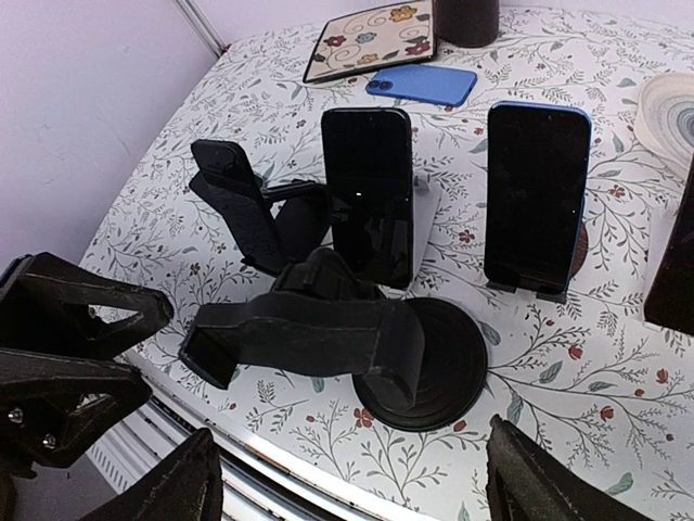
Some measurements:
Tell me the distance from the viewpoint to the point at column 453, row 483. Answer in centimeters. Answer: 23.7 centimeters.
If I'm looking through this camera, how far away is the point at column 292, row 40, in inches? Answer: 26.2 inches.
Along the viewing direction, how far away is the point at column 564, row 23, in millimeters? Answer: 420 millimeters.
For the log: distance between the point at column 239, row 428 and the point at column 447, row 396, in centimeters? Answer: 19.9 centimeters.
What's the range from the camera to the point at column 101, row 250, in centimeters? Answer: 57.3 centimeters.
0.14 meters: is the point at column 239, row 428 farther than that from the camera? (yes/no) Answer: Yes.
